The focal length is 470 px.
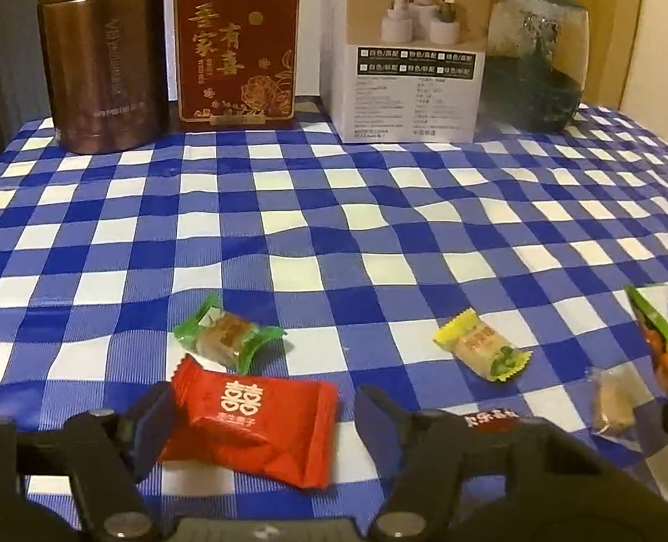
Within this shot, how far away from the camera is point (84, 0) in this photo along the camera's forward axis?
0.926 ft

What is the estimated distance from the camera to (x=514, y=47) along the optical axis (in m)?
0.44

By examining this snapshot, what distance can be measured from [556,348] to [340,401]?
0.13 metres

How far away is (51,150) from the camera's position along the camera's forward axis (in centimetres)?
35.9

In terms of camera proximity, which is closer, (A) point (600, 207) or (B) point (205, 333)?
(B) point (205, 333)

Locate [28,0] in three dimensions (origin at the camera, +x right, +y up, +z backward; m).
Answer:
(-0.466, 0.442, -0.529)

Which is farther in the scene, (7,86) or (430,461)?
(7,86)

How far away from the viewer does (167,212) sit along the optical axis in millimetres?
295

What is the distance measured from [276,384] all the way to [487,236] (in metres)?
0.20

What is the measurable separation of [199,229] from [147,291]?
0.06 m

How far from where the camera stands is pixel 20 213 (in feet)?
0.91

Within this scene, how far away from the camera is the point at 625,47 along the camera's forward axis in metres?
0.57

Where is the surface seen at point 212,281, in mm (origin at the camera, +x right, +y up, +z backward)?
(-65, -6, -245)

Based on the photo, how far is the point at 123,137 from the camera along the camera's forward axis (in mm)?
358

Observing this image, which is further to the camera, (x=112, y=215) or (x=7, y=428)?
(x=112, y=215)

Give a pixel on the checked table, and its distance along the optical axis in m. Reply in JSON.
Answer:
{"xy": [340, 208], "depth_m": 0.319}

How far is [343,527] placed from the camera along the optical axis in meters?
0.06

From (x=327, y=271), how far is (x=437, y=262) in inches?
2.76
